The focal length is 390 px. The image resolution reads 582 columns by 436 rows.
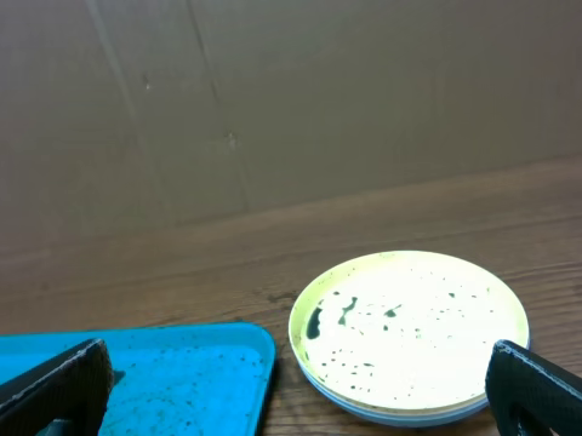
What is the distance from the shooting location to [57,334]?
42.9 cm

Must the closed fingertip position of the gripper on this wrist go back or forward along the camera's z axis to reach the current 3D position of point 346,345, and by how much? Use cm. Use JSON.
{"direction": "forward", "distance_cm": 22.5}

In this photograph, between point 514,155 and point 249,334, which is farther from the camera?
point 514,155

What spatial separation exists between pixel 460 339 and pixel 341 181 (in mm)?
355

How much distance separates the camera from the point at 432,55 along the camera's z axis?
1.716ft

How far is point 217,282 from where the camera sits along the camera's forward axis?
0.48 m

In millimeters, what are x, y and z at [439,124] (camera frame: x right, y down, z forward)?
(215, -136, 563)

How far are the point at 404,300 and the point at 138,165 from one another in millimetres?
483

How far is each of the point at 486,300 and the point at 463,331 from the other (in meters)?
0.04

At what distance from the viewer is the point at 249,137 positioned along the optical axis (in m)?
0.60

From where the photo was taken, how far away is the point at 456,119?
556 mm

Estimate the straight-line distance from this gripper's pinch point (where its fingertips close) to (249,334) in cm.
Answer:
27.7

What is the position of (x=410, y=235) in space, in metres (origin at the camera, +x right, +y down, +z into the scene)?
(0.145, 0.021, 0.474)

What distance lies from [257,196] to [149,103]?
218 mm

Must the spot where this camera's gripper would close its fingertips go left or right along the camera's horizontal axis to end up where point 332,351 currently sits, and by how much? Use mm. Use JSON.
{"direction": "right", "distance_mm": 33}

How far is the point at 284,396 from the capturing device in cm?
30.8

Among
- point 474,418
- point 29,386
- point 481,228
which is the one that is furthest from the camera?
point 481,228

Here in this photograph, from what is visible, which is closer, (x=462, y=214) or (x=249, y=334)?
(x=249, y=334)

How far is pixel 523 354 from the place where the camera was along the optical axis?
0.08 meters

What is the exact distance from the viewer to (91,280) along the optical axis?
1.873 ft

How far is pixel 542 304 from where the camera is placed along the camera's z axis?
1.072 feet

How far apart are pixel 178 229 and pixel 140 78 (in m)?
0.24

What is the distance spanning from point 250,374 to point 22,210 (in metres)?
0.60

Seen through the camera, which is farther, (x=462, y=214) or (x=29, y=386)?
(x=462, y=214)

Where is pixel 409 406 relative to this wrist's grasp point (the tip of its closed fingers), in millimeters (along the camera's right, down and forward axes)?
(78, 92, 166)

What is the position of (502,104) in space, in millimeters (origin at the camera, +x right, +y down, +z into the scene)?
(296, -158, 541)

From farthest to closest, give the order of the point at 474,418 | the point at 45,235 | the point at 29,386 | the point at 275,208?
the point at 45,235 > the point at 275,208 > the point at 474,418 > the point at 29,386
